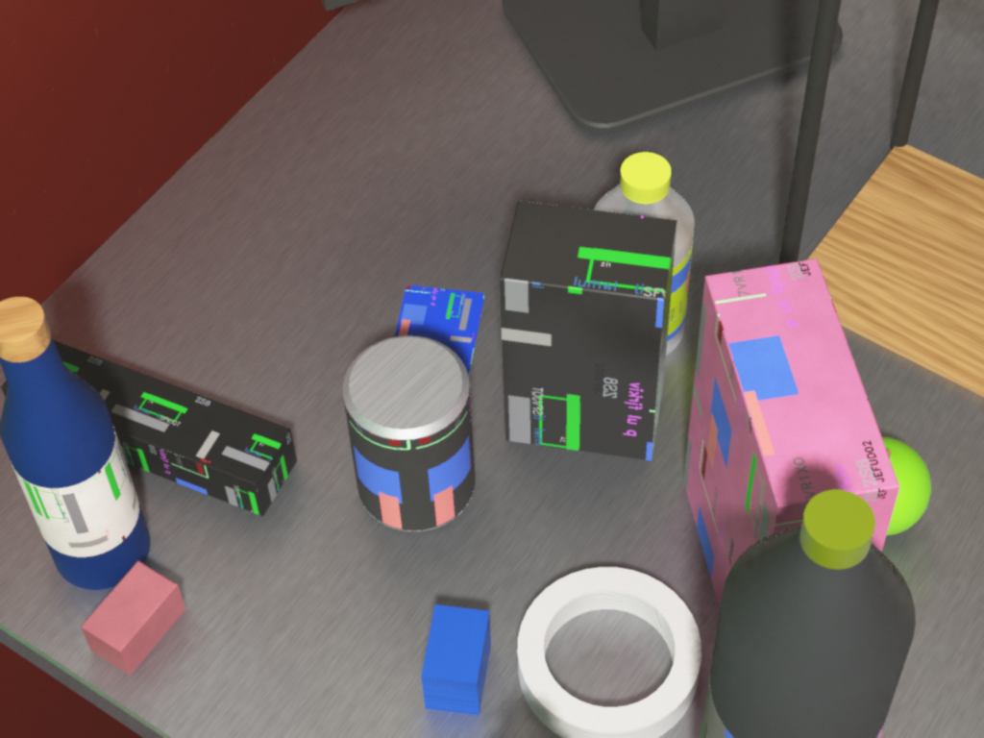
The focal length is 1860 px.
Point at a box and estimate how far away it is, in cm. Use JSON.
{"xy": [189, 434], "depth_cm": 115.2}
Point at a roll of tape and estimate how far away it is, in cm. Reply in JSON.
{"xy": [617, 597], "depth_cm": 110.3}
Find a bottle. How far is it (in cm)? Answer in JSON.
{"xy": [66, 455], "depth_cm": 102.0}
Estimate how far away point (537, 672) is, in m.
1.07
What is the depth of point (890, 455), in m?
1.10
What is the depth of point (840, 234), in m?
1.27
